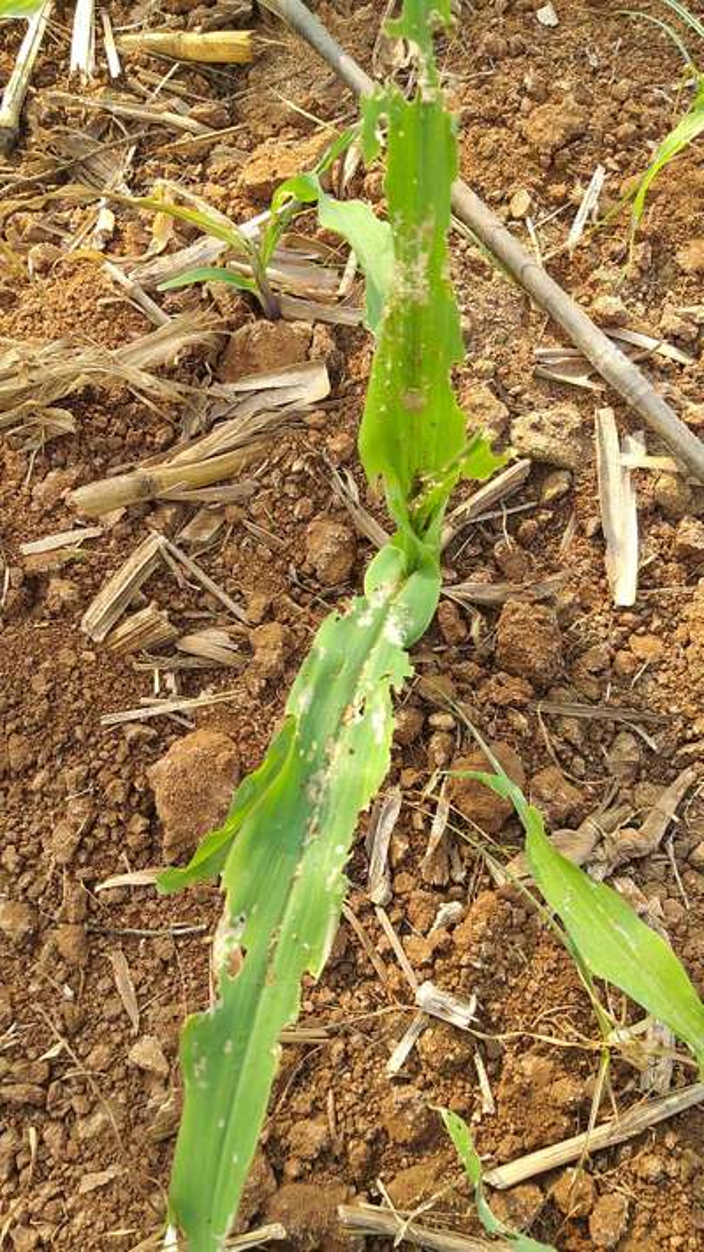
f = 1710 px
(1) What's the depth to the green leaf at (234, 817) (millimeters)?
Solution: approx. 652mm
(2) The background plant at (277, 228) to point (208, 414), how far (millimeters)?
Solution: approx. 93mm
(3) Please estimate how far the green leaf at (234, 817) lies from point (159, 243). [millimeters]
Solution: approx. 338mm
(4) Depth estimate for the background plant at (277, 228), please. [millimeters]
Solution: approx. 795mm
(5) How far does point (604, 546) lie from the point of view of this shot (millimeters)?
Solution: approx. 789mm
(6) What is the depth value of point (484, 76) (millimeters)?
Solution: approx. 889mm
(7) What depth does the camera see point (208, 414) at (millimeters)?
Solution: approx. 819mm
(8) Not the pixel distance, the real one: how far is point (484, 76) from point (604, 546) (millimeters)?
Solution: approx. 272mm
